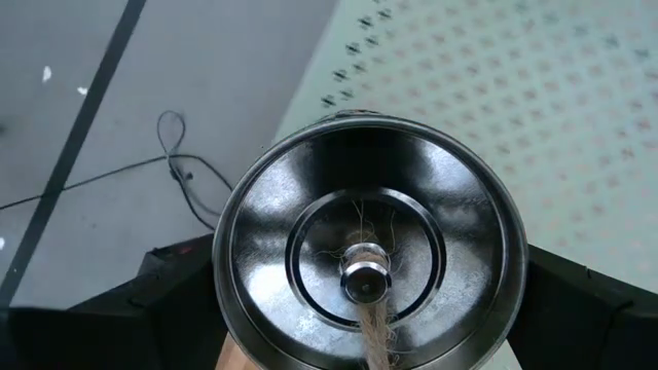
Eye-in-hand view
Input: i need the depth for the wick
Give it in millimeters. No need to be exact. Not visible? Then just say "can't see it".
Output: 90
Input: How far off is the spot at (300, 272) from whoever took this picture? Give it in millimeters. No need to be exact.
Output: 92
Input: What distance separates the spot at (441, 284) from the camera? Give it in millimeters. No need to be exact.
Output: 92
